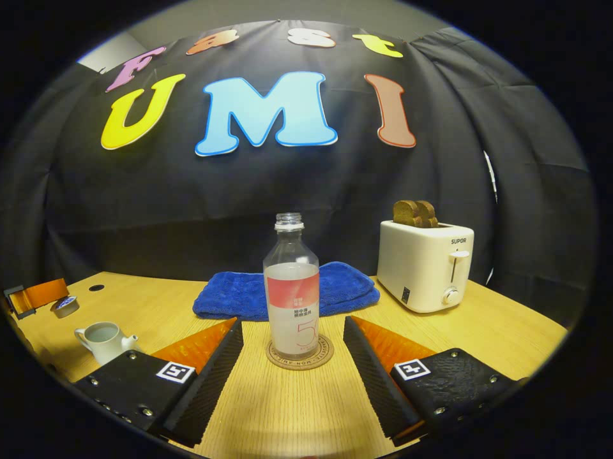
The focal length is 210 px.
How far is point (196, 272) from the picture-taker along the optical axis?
0.449 metres

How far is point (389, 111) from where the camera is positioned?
46.9cm

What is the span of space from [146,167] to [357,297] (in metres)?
0.604

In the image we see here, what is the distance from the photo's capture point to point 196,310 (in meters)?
0.277

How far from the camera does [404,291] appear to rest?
31.2 cm

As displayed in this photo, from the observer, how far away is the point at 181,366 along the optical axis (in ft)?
0.190

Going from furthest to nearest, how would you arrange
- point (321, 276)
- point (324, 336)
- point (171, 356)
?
point (321, 276)
point (324, 336)
point (171, 356)

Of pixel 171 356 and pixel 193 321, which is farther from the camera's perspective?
pixel 193 321

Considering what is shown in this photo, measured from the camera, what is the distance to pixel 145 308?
0.932 ft

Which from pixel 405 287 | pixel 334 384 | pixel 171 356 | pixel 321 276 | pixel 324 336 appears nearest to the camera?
pixel 171 356

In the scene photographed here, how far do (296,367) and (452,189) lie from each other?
0.671m

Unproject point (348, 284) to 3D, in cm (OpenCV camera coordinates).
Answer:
(8.1, 11.5, 36.2)

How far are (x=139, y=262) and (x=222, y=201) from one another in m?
0.336

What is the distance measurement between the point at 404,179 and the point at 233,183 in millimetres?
433

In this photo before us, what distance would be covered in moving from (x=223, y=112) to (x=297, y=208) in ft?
1.120

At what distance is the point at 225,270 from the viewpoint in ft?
1.493

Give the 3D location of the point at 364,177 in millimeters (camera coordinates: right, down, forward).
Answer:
(143, -143, 467)

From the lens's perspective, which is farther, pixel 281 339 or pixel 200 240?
pixel 200 240

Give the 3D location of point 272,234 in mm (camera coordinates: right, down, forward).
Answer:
(-77, 12, 453)

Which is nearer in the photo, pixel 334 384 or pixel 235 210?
pixel 334 384

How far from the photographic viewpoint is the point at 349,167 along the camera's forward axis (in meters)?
0.458

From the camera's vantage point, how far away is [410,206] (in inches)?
13.01

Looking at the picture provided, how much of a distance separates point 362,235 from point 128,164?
26.67 inches
